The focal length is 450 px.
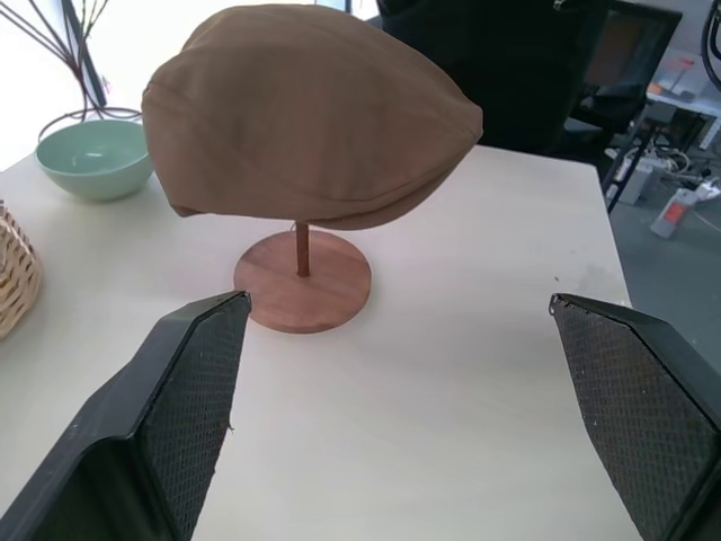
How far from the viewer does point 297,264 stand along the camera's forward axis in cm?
42.4

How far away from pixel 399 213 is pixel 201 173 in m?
0.121

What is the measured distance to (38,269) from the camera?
413 millimetres

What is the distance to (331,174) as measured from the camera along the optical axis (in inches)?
9.96

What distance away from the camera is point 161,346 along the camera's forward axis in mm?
71

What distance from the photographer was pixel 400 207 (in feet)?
0.856

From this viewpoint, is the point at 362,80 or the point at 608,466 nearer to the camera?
the point at 608,466

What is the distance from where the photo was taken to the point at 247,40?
261 millimetres

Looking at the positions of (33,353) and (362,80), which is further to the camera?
(33,353)

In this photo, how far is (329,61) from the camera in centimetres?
25.9

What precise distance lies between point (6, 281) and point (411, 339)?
1.130 feet

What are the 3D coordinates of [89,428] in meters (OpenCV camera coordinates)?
(-0.036, 0.021, 0.058)

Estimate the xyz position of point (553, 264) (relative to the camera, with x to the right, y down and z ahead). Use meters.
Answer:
(0.216, -0.008, 0.495)

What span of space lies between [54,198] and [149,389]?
57.5 centimetres

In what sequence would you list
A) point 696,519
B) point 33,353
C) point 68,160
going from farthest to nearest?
point 68,160
point 33,353
point 696,519

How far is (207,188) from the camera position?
0.871ft

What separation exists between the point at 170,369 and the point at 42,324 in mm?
416

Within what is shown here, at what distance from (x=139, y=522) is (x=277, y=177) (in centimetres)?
21.7

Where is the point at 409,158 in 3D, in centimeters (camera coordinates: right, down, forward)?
(2.8, -6.5, 25.4)

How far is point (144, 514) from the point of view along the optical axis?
6.1cm

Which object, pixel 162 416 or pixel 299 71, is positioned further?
pixel 299 71

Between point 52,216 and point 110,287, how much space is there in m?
0.148

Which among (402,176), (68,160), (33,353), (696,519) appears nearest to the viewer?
(696,519)
